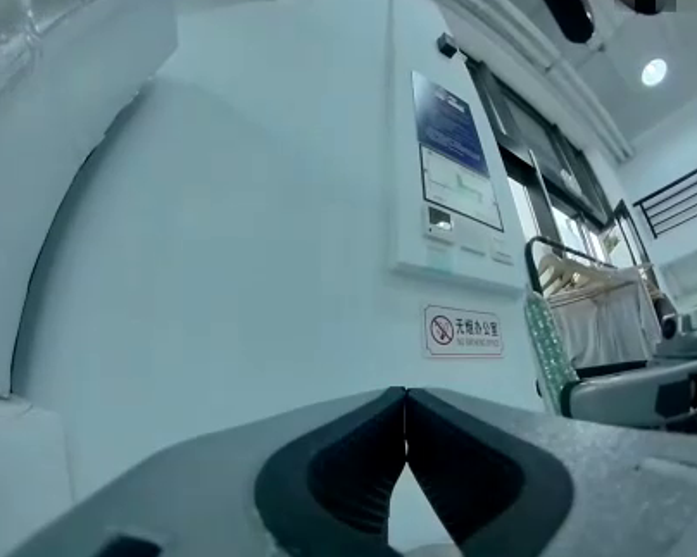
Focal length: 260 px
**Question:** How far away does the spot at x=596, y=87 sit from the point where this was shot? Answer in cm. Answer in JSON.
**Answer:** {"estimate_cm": 239.8}

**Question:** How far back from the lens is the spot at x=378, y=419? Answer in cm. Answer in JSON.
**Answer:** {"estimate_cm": 8.9}

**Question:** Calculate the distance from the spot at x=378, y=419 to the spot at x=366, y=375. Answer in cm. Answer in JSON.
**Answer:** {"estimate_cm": 37.2}

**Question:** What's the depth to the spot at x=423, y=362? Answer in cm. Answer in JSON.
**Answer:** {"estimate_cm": 48.6}

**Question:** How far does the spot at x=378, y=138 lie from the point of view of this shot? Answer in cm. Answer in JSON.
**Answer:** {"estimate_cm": 64.7}

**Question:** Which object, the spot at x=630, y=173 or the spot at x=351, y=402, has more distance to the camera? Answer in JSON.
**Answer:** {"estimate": "spot at x=630, y=173"}

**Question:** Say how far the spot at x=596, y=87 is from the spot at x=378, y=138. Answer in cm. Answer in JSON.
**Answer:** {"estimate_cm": 506.2}

